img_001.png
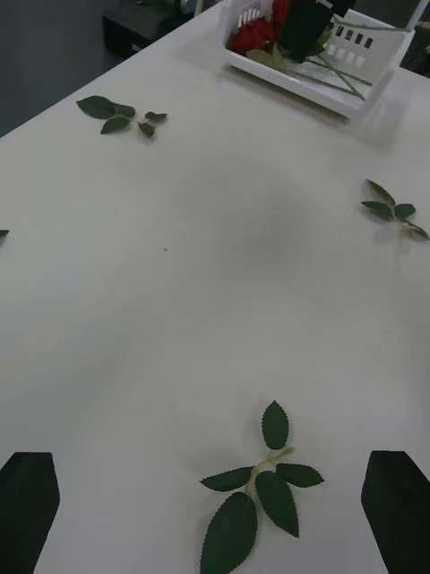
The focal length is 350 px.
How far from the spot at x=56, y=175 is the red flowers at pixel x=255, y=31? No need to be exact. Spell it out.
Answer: Fifty-four centimetres
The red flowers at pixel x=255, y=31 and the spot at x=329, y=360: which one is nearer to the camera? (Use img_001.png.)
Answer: The spot at x=329, y=360
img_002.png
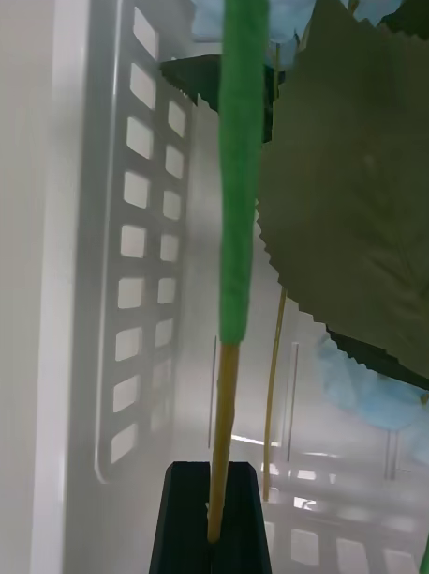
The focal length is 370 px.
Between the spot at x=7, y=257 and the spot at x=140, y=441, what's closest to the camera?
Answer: The spot at x=140, y=441
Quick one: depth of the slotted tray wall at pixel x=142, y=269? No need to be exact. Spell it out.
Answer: Nineteen centimetres
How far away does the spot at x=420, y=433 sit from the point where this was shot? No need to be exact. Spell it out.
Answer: Twenty-one centimetres
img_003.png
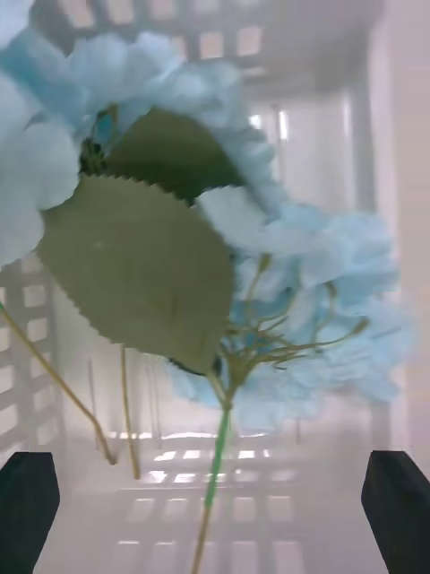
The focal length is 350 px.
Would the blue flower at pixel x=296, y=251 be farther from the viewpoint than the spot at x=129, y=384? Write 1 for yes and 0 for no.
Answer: 0
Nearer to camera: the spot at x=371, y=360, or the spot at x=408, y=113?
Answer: The spot at x=371, y=360
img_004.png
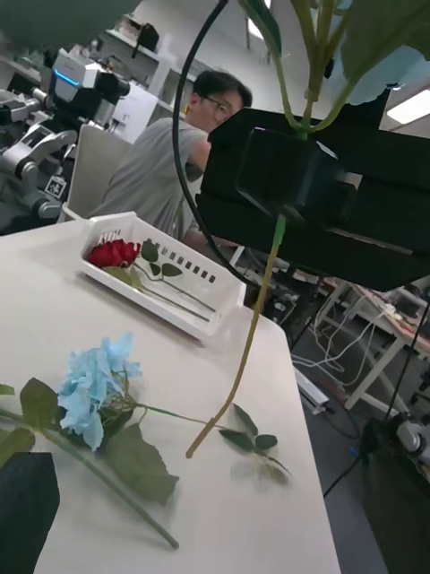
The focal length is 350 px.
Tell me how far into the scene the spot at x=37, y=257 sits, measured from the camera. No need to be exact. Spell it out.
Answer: Seventy-two centimetres
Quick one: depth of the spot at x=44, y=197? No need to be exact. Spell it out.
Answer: Two hundred nineteen centimetres
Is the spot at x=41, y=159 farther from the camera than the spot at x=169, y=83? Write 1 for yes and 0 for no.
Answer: 0
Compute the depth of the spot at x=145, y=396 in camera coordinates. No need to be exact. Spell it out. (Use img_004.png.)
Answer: Fifty-two centimetres
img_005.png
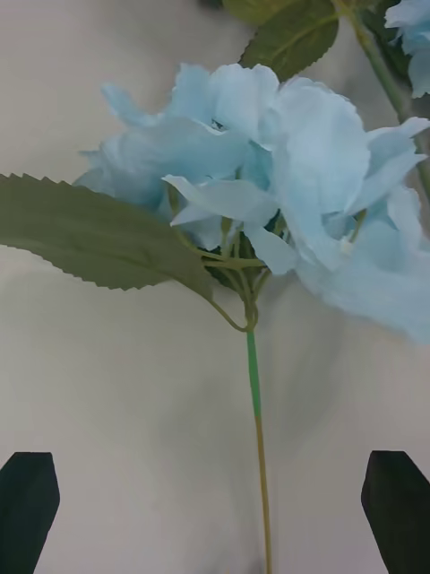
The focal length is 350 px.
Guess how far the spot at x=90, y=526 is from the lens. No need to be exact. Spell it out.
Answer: Nineteen centimetres
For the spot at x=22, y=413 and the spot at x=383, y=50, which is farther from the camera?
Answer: The spot at x=383, y=50
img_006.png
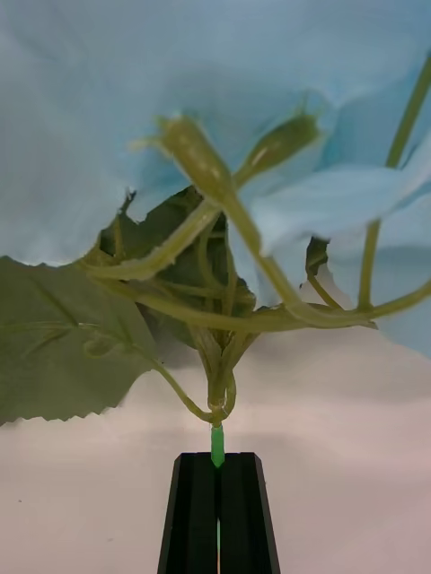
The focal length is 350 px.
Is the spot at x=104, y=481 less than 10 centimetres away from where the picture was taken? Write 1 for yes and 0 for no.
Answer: 0
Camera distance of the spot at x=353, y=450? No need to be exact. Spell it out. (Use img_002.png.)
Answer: Twenty-two centimetres
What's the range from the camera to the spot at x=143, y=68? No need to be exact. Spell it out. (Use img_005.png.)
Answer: Nineteen centimetres
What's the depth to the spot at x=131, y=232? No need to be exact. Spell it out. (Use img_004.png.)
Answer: Ninety-five centimetres
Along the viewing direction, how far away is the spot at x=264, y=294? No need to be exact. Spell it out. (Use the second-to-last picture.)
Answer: Twenty-one centimetres
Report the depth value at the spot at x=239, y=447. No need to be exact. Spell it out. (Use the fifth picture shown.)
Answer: Twenty-one centimetres
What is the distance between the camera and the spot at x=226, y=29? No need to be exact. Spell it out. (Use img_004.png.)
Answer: Four hundred seventy-nine centimetres
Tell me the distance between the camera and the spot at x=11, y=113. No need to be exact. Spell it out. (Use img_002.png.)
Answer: Twenty-seven centimetres
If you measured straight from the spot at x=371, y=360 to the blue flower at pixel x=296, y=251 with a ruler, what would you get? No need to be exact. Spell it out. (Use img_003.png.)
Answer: Nine centimetres
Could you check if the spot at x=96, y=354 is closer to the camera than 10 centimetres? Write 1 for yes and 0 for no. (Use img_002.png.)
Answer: 0
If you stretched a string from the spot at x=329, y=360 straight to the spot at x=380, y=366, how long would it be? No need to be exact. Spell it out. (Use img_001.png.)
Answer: Seven centimetres
